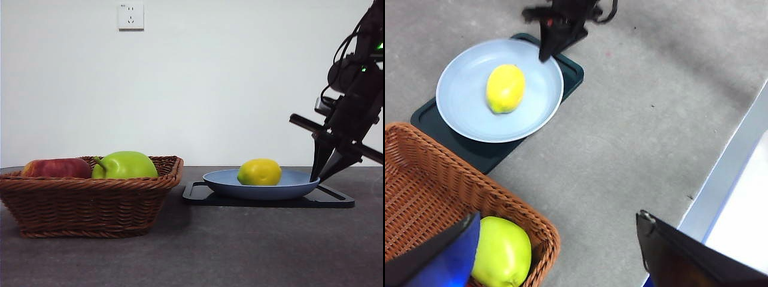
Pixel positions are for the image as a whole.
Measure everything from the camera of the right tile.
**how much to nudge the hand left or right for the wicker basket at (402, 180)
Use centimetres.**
About 22 cm to the left.

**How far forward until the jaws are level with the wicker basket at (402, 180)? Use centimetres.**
Approx. 28 cm.

